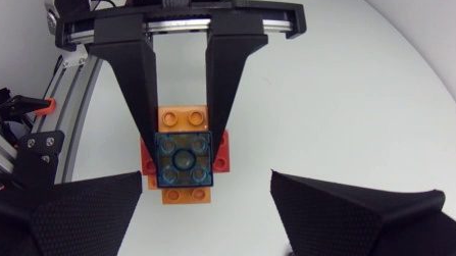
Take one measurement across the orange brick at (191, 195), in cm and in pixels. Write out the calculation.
Real size: about 2.9 cm
Edge pixels: (162, 195), (210, 195)
Size in the image = 210 - 162 = 48 px
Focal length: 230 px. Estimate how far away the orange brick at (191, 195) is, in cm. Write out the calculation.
Distance = focal length * real size / size in the image = 230 * 2.9 / 48 = 13.9 cm
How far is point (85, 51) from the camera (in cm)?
38.7
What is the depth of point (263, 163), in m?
0.294
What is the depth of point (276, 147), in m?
0.308
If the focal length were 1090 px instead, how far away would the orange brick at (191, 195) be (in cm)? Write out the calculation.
Distance = focal length * real size / size in the image = 1090 * 2.9 / 48 = 65.9 cm
